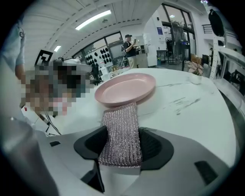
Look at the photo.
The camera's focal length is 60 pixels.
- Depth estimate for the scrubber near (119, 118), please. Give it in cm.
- The scrubber near (119, 118) sits about 12.7 cm away.
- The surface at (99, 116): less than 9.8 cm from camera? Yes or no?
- No
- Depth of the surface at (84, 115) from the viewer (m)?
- Roughly 0.184 m from the viewpoint.
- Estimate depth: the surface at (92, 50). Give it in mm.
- I'd estimate 2699 mm.
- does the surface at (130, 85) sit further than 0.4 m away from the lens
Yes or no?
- No
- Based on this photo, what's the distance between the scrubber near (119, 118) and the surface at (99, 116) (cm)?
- roughly 6.8 cm
